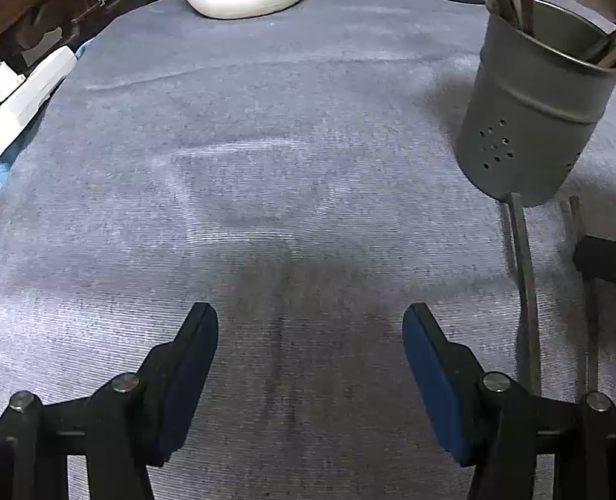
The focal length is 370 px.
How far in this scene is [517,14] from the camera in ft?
0.381

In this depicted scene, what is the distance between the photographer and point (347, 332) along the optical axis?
161 millimetres

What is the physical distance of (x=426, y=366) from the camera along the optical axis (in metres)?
0.092

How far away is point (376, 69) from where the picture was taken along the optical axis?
0.884ft

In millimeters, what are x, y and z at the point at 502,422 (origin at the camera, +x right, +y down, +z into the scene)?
(40, 36, 63)

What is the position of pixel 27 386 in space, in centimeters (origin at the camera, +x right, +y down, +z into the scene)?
(-14.7, 7.6, 14.6)

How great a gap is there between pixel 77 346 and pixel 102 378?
0.080ft

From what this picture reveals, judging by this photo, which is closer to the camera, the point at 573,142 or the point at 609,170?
the point at 573,142

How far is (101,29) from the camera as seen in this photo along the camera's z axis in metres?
0.390

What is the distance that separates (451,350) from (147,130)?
0.243 m

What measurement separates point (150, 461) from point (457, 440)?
0.063m

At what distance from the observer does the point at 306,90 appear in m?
0.256

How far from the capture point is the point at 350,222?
19.3cm

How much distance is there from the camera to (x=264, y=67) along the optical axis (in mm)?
278

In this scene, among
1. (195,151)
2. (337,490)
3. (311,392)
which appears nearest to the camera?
(337,490)

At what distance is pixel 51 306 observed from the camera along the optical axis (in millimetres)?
171

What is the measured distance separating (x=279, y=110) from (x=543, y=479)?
0.874ft

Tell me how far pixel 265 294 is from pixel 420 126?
0.151 meters

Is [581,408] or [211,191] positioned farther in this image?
[211,191]

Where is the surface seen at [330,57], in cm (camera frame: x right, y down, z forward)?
(1.9, -16.1, 28.2)

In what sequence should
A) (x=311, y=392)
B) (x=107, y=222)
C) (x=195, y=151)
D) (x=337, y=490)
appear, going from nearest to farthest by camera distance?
(x=337, y=490), (x=311, y=392), (x=107, y=222), (x=195, y=151)

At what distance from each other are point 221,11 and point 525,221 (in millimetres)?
352

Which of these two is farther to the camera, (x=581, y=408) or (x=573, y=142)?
(x=573, y=142)
